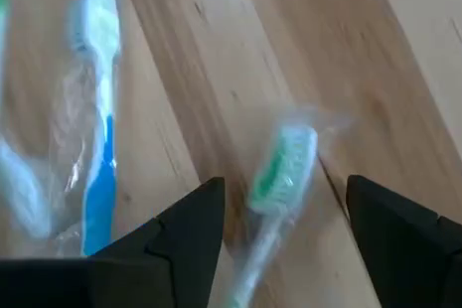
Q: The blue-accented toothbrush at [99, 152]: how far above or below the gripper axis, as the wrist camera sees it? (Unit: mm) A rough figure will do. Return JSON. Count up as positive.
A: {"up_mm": 6}
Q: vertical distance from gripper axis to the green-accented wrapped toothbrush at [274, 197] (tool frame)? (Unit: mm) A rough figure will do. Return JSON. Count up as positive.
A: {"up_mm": -6}
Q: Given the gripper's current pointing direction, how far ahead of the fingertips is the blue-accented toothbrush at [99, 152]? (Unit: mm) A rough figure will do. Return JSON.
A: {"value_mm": 16}
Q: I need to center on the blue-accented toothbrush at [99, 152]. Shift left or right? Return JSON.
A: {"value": "left"}
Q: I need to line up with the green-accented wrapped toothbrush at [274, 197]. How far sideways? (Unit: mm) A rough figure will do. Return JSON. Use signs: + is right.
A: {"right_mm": -6}
